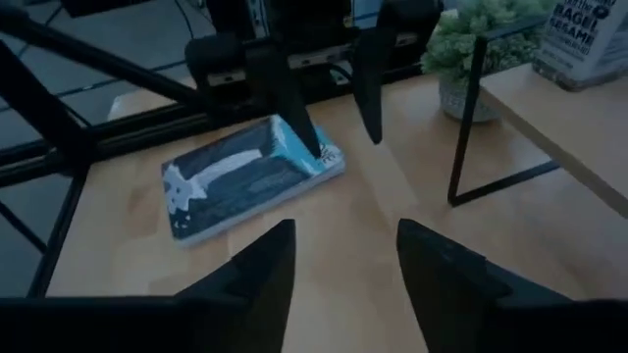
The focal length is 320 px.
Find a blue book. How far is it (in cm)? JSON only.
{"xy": [245, 176], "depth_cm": 39.9}
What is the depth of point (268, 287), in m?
0.068
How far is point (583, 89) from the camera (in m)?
0.210
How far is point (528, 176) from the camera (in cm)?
34.8
